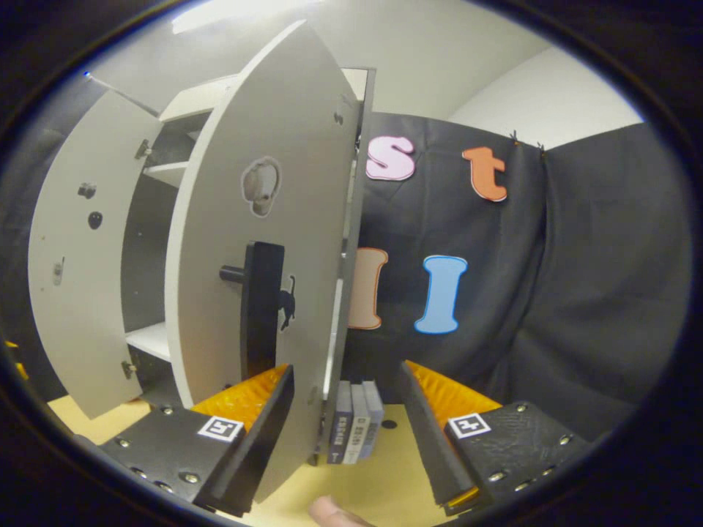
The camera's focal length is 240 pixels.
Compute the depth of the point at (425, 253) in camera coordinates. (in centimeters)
79.4 cm
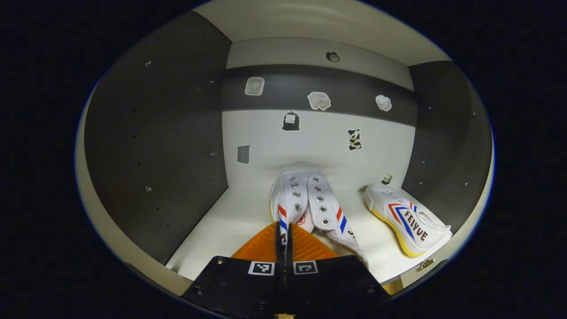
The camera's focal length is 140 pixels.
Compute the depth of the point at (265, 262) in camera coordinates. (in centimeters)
6.3 cm
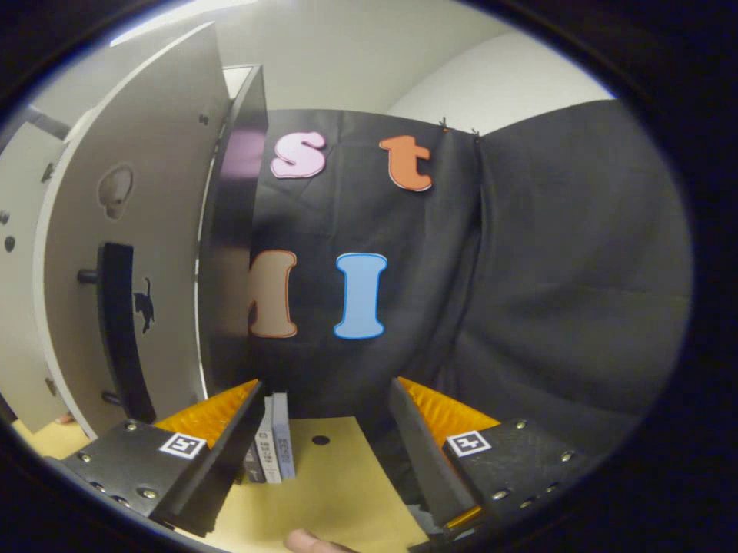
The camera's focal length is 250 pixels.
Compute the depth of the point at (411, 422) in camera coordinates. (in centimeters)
10.1 cm
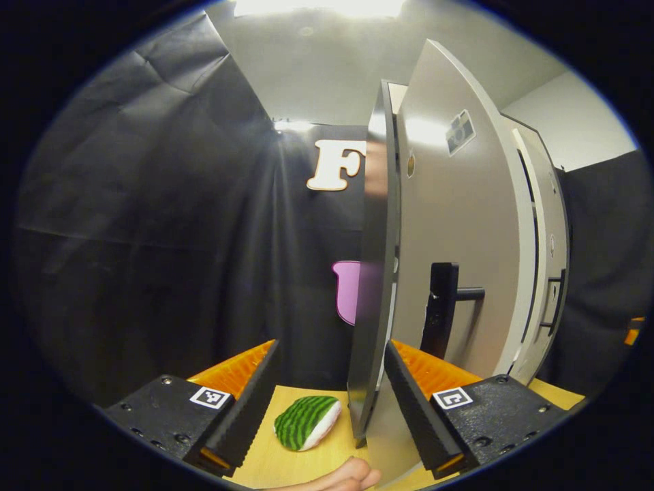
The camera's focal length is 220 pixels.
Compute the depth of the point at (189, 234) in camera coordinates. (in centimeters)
39.3 cm
